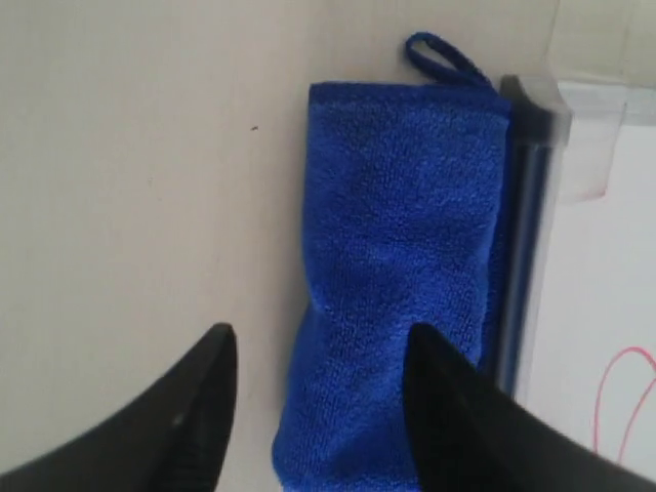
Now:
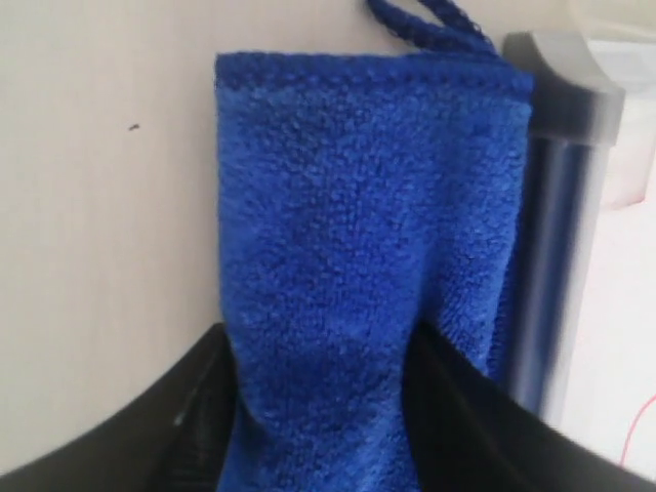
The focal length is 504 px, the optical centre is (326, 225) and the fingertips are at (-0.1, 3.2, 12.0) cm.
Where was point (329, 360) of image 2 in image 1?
[367, 276]
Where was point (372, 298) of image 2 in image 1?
[397, 234]
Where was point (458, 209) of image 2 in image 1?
[458, 180]
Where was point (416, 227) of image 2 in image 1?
[430, 189]
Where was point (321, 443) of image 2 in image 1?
[359, 329]
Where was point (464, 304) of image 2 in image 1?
[465, 245]
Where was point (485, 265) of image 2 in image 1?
[482, 220]
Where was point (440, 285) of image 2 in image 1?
[447, 233]
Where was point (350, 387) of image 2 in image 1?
[380, 296]
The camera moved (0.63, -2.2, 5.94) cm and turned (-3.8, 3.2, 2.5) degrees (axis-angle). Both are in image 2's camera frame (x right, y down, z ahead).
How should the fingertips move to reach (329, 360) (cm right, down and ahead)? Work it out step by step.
Same point in image 1: (367, 276)
Lens distortion: small
Corrected for the turn = (367, 276) rotated by (3.8, -3.2, -2.5) degrees = (340, 241)
Disparity in y = 241 - 360 = -119 px
Pixels from centre = 241 - 225 = 16 px
Depth = (focal length * move down - pixels from centre * move ahead) / disparity = (504 * (-2.2) - 16 * 5.94) / (-119) = (-1108.8 - 95.04) / (-119) = -1203.84 / (-119) = 10.1 cm
Right of the camera = (x - centre x) * depth / focal length = (329 - 326) * 10.1 / 504 = 0.1 cm
Down from the camera = (y - centre y) * depth / focal length = (360 - 225) * 10.1 / 504 = 2.7 cm
Offset = (right, down, depth) - fingertips = (0.1, 2.7, 10.1) - (-0.1, 3.2, 12.0) = (0.2, -0.5, -1.9) cm
Between the fingers? maybe
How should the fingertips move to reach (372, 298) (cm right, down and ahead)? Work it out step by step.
Same point in image 1: (397, 234)
Lens distortion: small
Corrected for the turn = (397, 234) rotated by (3.8, -3.2, -2.5) degrees = (368, 198)
Disparity in y = 198 - 298 = -100 px
Pixels from centre = 198 - 225 = -27 px
Depth = (focal length * move down - pixels from centre * move ahead) / disparity = (504 * (-2.2) - (-27) * 5.94) / (-100) = (-1108.8 - (-160.38)) / (-100) = -948.42 / (-100) = 9.5 cm
Right of the camera = (x - centre x) * depth / focal length = (372 - 326) * 9.5 / 504 = 0.9 cm
Down from the camera = (y - centre y) * depth / focal length = (298 - 225) * 9.5 / 504 = 1.4 cm
Offset = (right, down, depth) - fingertips = (0.9, 1.4, 9.5) - (-0.1, 3.2, 12.0) = (1.0, -1.8, -2.5) cm
Between the fingers? no
